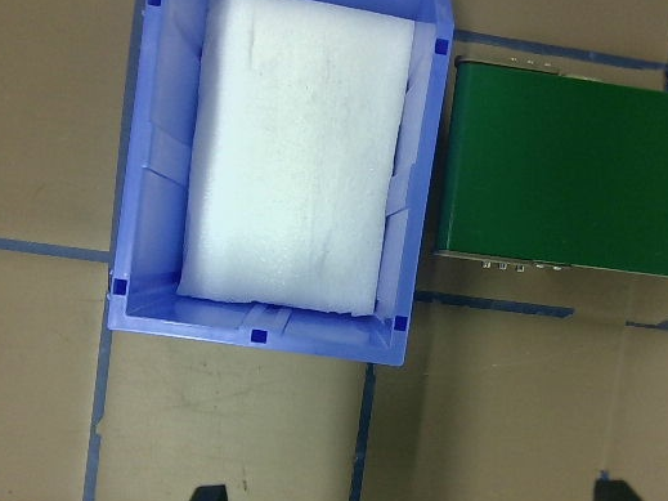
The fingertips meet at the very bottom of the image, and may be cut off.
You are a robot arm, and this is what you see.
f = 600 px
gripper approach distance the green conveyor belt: 34 centimeters
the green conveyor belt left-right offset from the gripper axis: right 16 centimeters
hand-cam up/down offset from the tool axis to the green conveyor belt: up 11 centimeters
